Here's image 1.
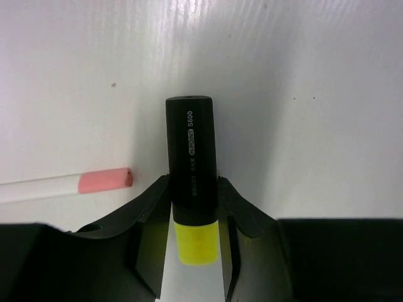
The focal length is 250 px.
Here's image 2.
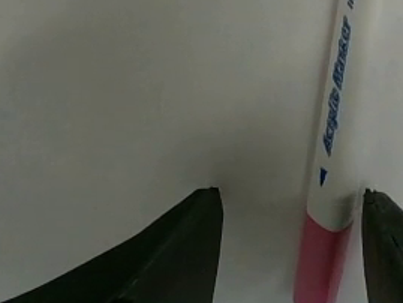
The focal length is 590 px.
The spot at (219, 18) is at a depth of 137 mm.
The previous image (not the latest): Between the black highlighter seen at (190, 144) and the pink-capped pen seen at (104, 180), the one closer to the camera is the black highlighter.
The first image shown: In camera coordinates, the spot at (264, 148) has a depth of 145 mm.
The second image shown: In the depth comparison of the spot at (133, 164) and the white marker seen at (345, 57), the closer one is the white marker seen at (345, 57).
